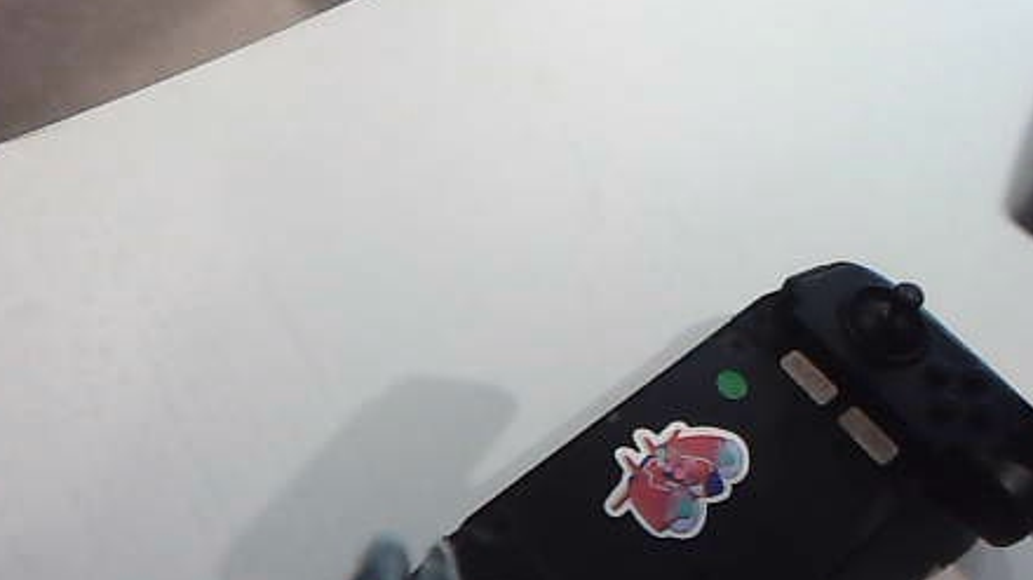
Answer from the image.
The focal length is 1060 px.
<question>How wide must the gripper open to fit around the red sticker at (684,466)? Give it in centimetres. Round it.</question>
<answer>I'd put it at 4 cm.</answer>
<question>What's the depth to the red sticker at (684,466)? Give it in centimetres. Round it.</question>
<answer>33 cm.</answer>
